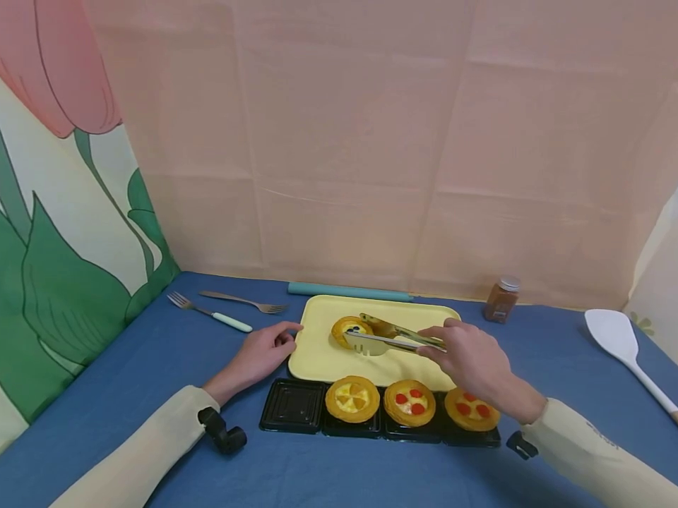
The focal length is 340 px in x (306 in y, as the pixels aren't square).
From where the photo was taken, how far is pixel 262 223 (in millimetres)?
668

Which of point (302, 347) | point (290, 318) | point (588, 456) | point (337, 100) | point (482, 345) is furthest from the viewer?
point (290, 318)

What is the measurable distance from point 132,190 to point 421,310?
1.922 feet

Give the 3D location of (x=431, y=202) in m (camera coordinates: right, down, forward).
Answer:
(0.174, -0.108, 0.618)

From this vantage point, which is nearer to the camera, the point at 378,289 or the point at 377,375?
the point at 377,375

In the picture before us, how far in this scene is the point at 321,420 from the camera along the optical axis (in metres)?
0.465

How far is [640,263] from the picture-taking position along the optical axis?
699 mm

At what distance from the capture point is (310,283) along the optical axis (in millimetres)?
733

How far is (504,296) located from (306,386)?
420 mm

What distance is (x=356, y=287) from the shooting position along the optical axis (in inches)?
29.11

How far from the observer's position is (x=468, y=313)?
2.269 ft

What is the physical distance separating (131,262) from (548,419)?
638 mm

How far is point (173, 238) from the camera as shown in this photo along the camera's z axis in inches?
27.58

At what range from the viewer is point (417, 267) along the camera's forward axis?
701 millimetres

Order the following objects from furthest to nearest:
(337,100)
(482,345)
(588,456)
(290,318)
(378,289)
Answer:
(378,289) > (290,318) > (337,100) > (482,345) > (588,456)

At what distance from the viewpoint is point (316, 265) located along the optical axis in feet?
2.387

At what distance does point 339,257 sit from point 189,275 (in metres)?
0.331

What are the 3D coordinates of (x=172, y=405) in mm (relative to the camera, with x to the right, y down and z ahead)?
(-193, 197, 411)

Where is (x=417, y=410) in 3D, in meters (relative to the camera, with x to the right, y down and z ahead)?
(0.108, 0.238, 0.453)

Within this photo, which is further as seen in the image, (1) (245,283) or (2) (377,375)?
(1) (245,283)

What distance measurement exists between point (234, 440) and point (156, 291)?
0.390 m

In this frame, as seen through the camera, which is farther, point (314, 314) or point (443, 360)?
point (314, 314)

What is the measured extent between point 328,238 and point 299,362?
0.268 metres
